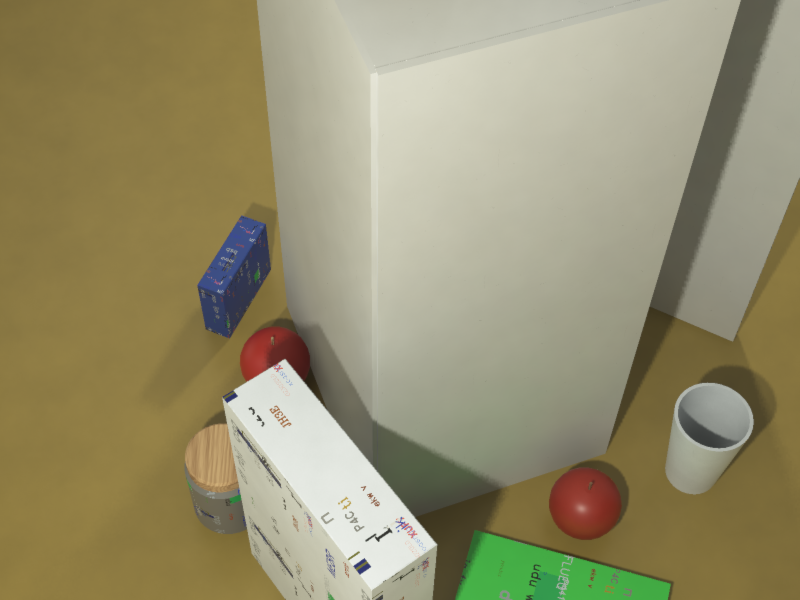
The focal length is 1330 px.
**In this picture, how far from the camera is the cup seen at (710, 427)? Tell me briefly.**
About 46.8 inches from the camera.

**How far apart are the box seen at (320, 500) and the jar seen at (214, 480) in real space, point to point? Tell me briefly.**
Straight line: 8.9 inches.

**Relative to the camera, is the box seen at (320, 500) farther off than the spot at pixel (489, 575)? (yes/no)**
no

